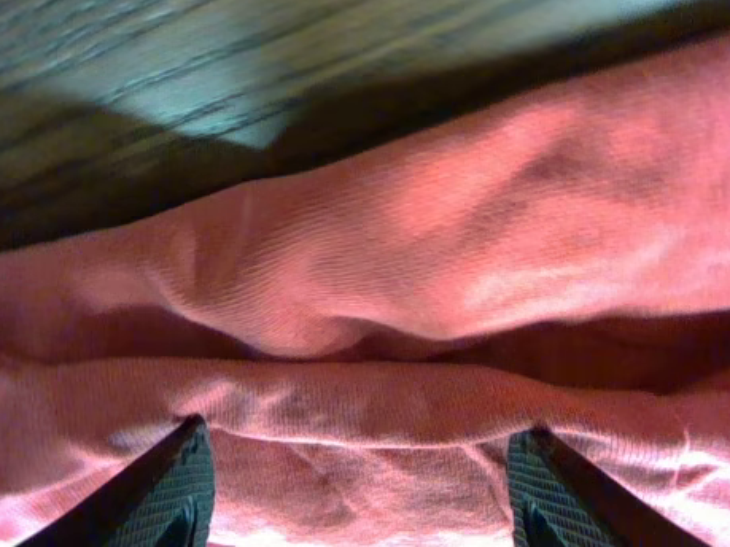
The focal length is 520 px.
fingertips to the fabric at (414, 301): 3.3 centimeters.
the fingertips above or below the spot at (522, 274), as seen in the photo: Below.
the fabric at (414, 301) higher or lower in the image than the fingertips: Higher.
